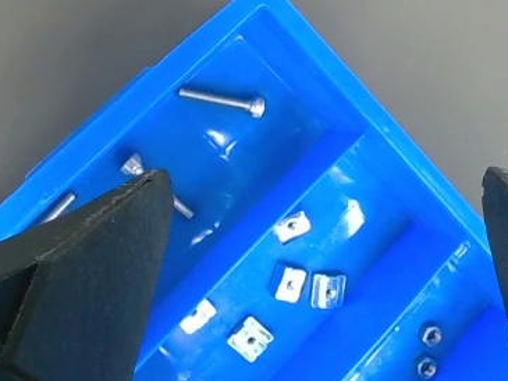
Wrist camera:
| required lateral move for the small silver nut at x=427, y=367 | Right. |
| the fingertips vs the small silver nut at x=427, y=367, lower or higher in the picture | Higher. |
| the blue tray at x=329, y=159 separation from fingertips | 137 millimeters. |
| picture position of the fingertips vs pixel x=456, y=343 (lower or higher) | Higher. |
